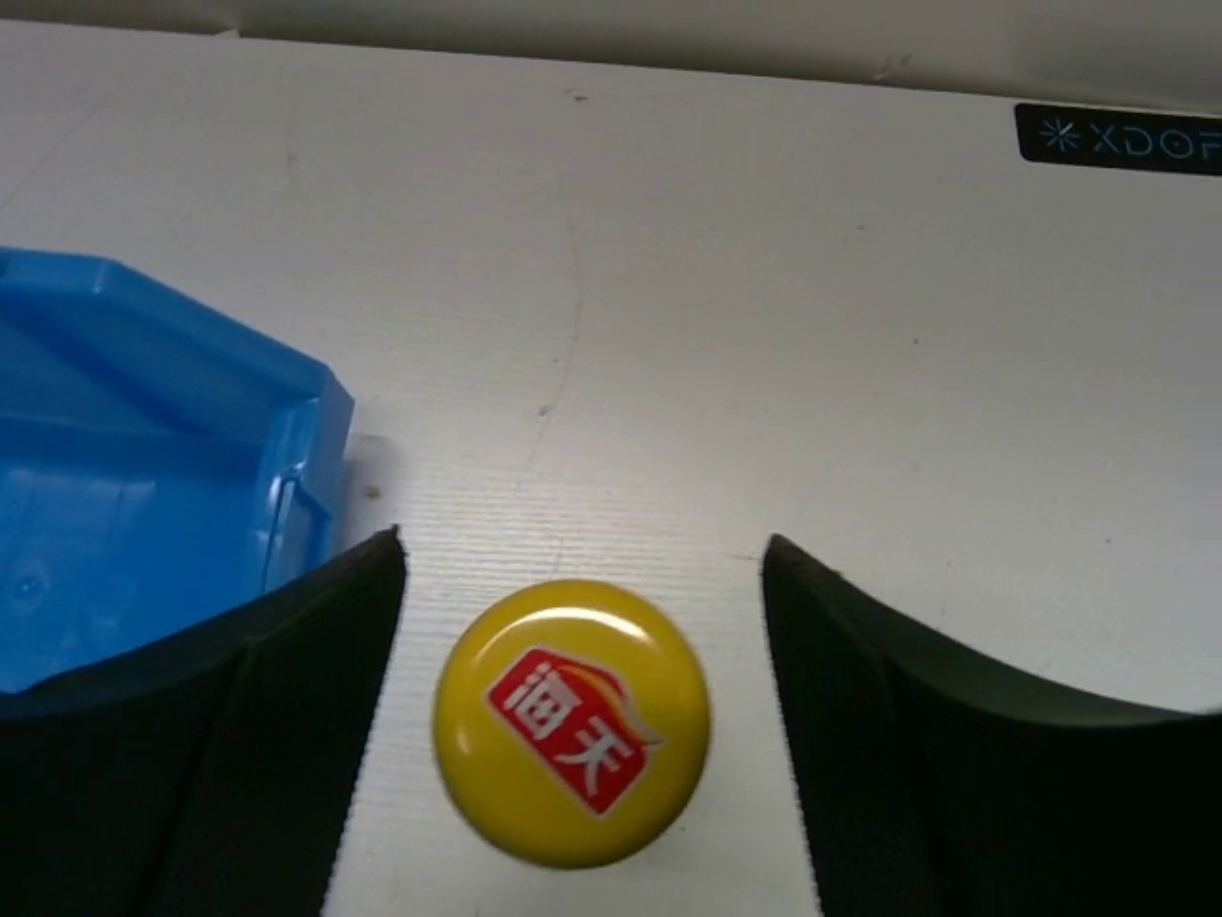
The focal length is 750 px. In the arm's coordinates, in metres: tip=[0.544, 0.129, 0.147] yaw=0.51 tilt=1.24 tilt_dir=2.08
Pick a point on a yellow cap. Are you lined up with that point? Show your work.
Yellow cap: pixel (569, 715)
Where the gripper would land if lowered straight down: (584, 638)
Offset right in the image ~ 0.001 m
Offset up in the image ~ -0.034 m
Image right, in the arm's axes = (cos(yaw), sin(yaw)) = (cos(0.51), sin(0.51)) = (0.873, 0.488)
Image up, in the arm's axes = (-sin(yaw), cos(yaw)) = (-0.488, 0.873)
Move = offset right * image right + offset up * image up = 0.001 * (0.873, 0.488) + (-0.034) * (-0.488, 0.873) = (0.017, -0.029) m
Goal = tip + move = (0.544, 0.129) + (0.017, -0.029) = (0.561, 0.100) m
Distance to move = sqrt(0.017**2 + (-0.029)**2) = 0.034 m
Lined up (within 0.02 m)? 0.034 >= 0.02, so no
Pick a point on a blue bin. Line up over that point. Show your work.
Blue bin: pixel (172, 440)
Where the gripper would land if lowered straight down: (584, 638)
Offset right in the image ~ -0.158 m
Offset up in the image ~ 0.069 m
Image right, in the arm's axes = (cos(yaw), sin(yaw)) = (cos(0.51), sin(0.51)) = (0.873, 0.488)
Image up, in the arm's axes = (-sin(yaw), cos(yaw)) = (-0.488, 0.873)
Move = offset right * image right + offset up * image up = -0.158 * (0.873, 0.488) + 0.069 * (-0.488, 0.873) = (-0.172, -0.017) m
Goal = tip + move = (0.544, 0.129) + (-0.172, -0.017) = (0.372, 0.112) m
Distance to move = sqrt((-0.172)**2 + (-0.017)**2) = 0.173 m
Already lined up (within 0.02 m)? 0.173 >= 0.02, so no
